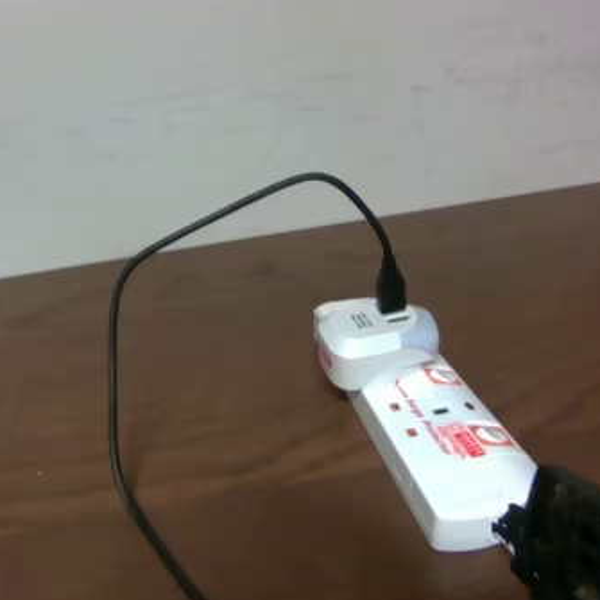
How far is the white socket @ (437, 436) beyond where the jaws currently end, along the gripper axis in inches? A rough figure will do. Leave out the unit.
=> 7
Relative to where the hand is now, is the white socket @ (437, 436) left or right?
=> right
